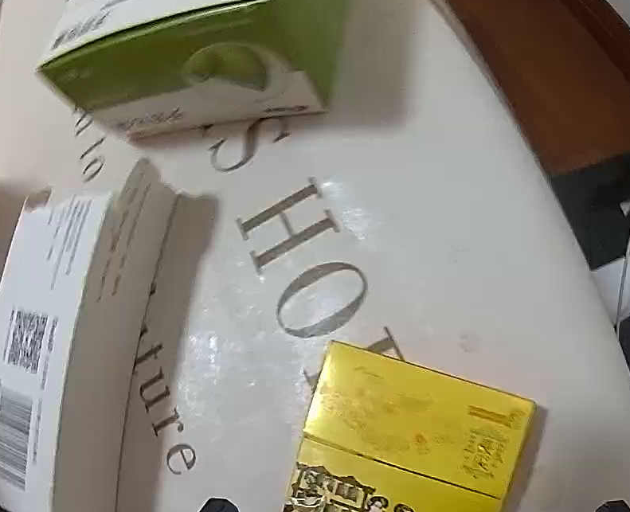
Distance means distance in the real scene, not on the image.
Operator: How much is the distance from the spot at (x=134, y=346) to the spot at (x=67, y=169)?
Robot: roughly 4.0 inches
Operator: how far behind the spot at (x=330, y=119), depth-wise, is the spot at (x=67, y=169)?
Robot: roughly 1.4 inches
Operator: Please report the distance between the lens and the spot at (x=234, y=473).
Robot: roughly 5.7 inches
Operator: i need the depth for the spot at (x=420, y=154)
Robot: roughly 6.3 inches
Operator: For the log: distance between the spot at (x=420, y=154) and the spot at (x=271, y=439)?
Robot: roughly 4.1 inches
